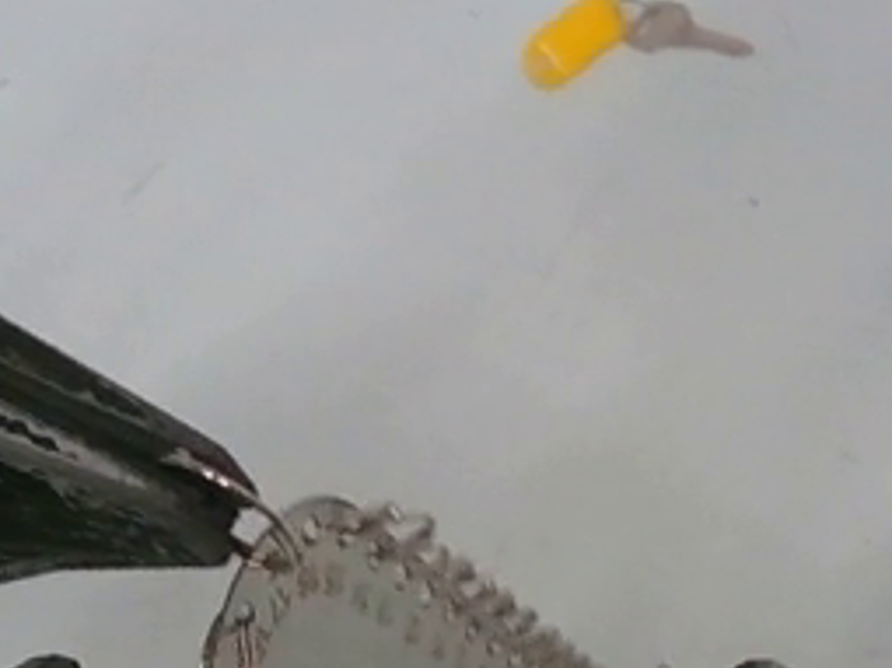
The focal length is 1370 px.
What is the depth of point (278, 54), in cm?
61.5
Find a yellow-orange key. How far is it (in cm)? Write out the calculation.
Position in the image: (585, 33)
Opposite edges: (526, 75), (624, 2)
Size in the image = √((624 − 526)² + (75 − 2)²) = 122 px
Real size ≈ 5.0 cm
Depth = focal length × real size ÷ size in the image = 1370 × 5.0 ÷ 122 = 56.1 cm
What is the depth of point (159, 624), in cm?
46.0
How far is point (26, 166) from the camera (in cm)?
63.1
